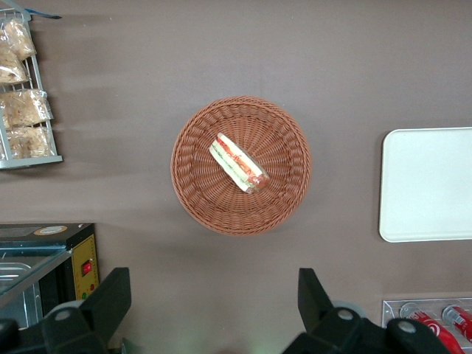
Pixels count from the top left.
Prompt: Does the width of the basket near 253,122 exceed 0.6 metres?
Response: No

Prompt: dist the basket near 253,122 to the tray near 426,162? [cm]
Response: 39.4

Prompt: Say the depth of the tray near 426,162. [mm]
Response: 627

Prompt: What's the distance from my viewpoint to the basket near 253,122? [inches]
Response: 23.4

